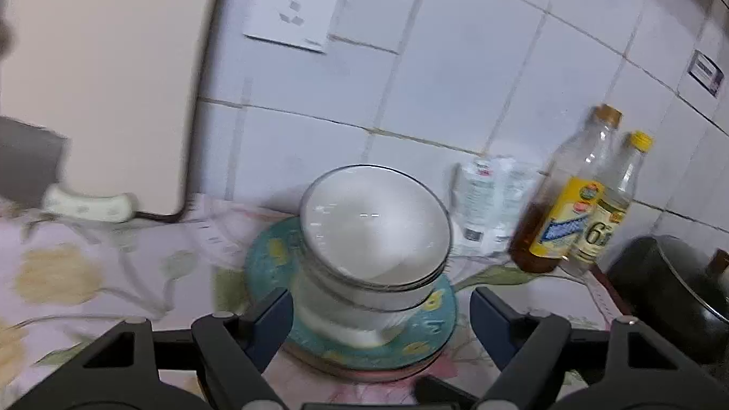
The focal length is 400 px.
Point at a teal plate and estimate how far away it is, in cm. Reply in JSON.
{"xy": [272, 256], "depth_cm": 37.3}
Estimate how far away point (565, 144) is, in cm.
51.1
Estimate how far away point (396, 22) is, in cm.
39.8
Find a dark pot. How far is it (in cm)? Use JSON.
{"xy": [669, 287], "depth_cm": 49.1}
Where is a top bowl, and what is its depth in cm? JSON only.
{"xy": [380, 231], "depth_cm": 31.7}
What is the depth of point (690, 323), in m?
0.449
